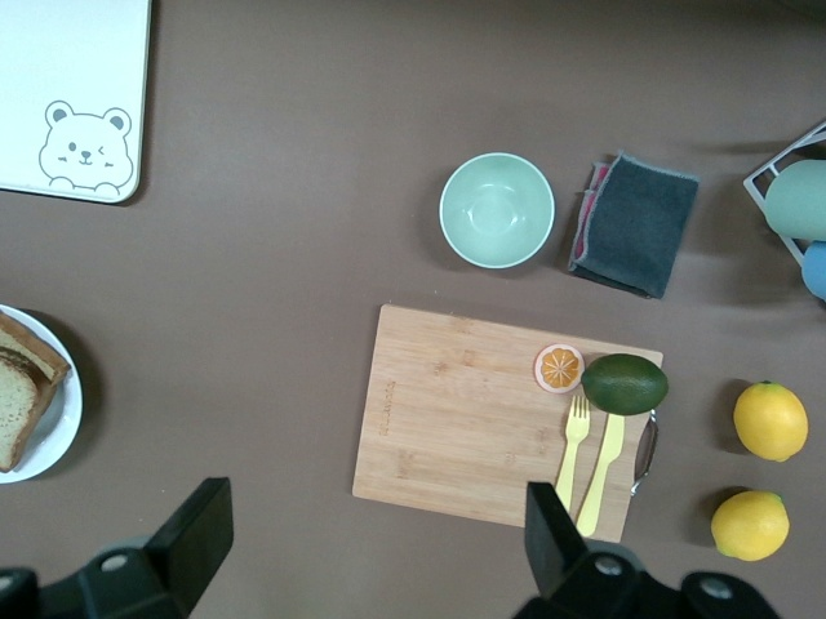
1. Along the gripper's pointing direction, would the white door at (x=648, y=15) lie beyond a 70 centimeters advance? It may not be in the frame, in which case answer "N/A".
N/A
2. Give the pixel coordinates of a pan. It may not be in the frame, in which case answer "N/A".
N/A
